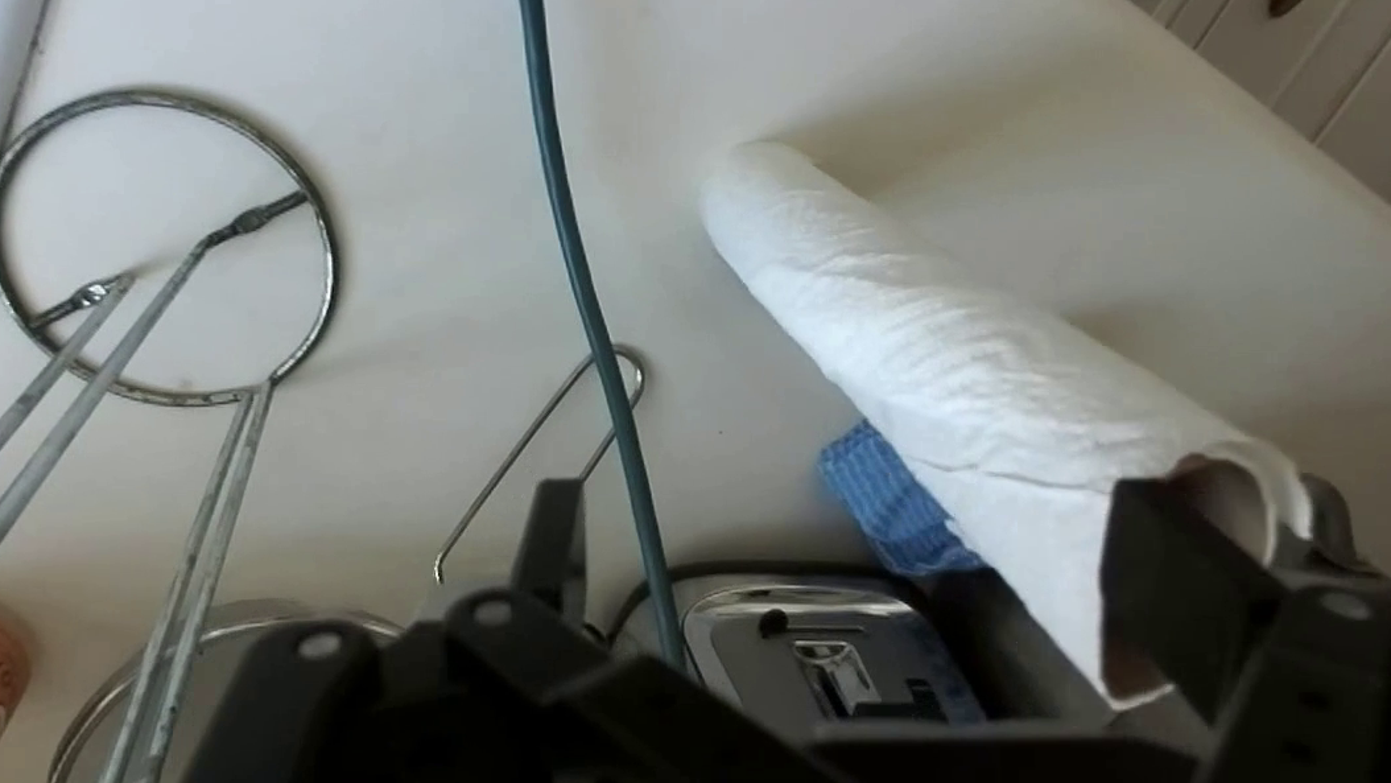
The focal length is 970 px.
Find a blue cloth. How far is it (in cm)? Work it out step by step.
Pixel: (902, 519)
Edges: (843, 436), (938, 571)
Apparent span = sqrt((938 - 843)^2 + (571 - 436)^2) = 165 px
True span ≈ 8.3 cm
Depth = focal length * true span / apparent span = 970 * 8.3 / 165 = 48.8 cm
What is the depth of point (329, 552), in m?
0.445
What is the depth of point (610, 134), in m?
0.388
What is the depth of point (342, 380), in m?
0.410
